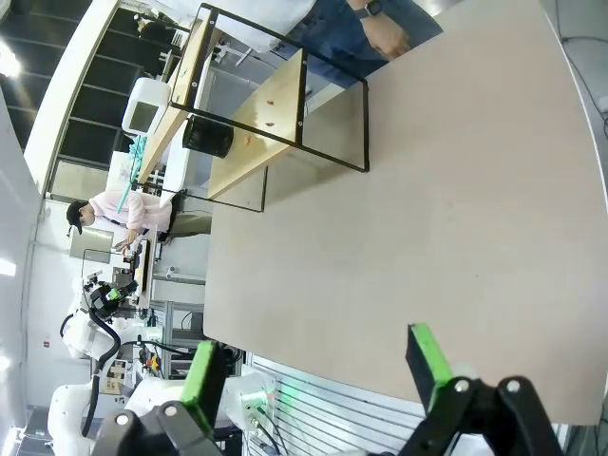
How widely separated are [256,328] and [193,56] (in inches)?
25.74

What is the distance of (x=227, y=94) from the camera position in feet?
7.582

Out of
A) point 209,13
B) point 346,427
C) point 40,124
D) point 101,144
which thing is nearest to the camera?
point 209,13

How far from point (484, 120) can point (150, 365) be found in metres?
2.691

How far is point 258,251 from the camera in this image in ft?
2.976

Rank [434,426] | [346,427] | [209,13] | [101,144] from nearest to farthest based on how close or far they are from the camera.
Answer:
[434,426]
[209,13]
[346,427]
[101,144]

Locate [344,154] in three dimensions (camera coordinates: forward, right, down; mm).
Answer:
(669, 80, -161)

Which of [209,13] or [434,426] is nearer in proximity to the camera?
[434,426]

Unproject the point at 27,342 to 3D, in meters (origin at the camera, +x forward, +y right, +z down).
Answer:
(4.167, -4.674, 1.814)

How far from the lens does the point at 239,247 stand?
100.9 cm

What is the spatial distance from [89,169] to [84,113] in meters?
0.986

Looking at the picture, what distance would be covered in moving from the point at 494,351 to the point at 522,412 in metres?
0.351

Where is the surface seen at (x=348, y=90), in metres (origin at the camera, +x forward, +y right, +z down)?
(0.685, 0.094, -0.310)

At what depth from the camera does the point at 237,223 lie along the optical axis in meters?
1.053

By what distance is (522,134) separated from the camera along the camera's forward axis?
14.43 inches

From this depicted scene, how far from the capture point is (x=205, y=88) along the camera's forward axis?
2.146 m

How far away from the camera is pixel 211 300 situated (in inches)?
45.29

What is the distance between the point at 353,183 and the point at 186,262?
378.5cm

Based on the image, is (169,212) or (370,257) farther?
(169,212)

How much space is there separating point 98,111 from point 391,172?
19.618 feet

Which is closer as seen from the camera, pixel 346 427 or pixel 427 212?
pixel 427 212

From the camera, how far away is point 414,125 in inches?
20.75

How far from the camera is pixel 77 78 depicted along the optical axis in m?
4.361
